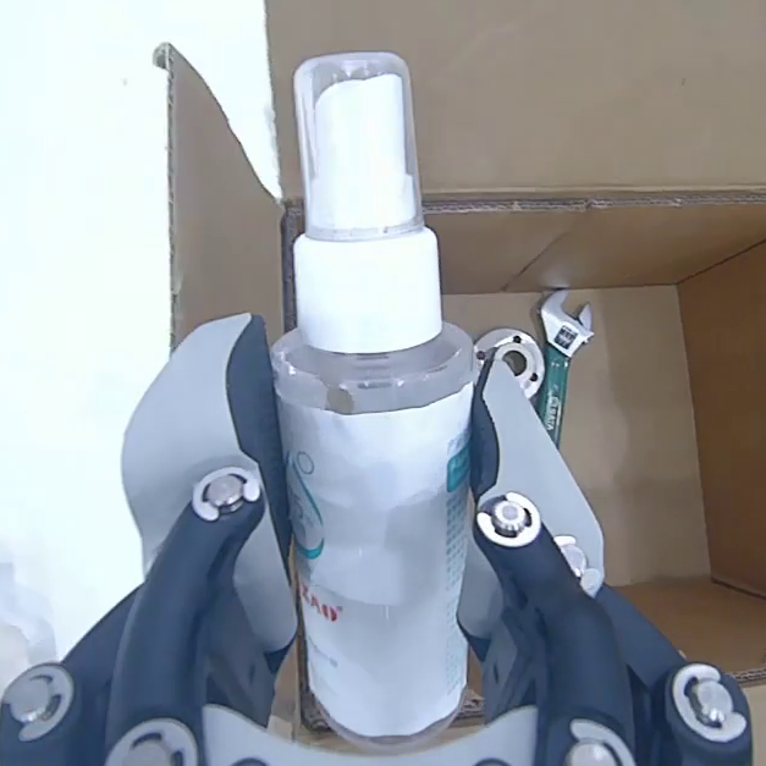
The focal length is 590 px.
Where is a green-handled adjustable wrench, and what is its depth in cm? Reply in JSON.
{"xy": [569, 332], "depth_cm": 35.8}
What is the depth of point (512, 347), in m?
0.349
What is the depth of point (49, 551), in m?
0.395
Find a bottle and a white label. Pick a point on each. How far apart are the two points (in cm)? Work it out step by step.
Bottle: at (374, 383), depth ≈ 9.7 cm
White label: at (379, 485), depth ≈ 10.5 cm
Offset in the image plane ≈ 1.8 cm
Depth offset = 10.5 - 9.7 = 0.8 cm
Total distance = √(offset in the image plane² + depth offset²) = √(1.8² + 0.8²) = 2.0 cm
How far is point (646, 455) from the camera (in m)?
0.367
